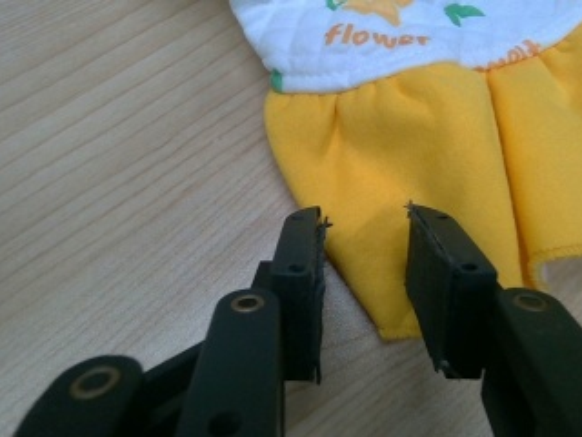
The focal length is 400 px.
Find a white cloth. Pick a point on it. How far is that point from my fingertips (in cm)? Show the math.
Where the fingertips would meet: pixel (361, 241), depth ~ 11.2 cm
White cloth: pixel (331, 44), depth ~ 12.5 cm
Forward = object depth - fingertip depth = 12.5 - 11.2 = 1.3 cm
Right of the fingertips ~ -0.8 cm
Down from the fingertips ~ -6.2 cm
Distance = sqrt(forward**2 + right**2 + down**2) = sqrt(1.3**2 + (-0.8)**2 + (-6.2)**2) = 6.4 cm
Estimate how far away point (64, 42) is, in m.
0.139
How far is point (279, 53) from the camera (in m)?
0.128
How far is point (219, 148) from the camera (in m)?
0.124
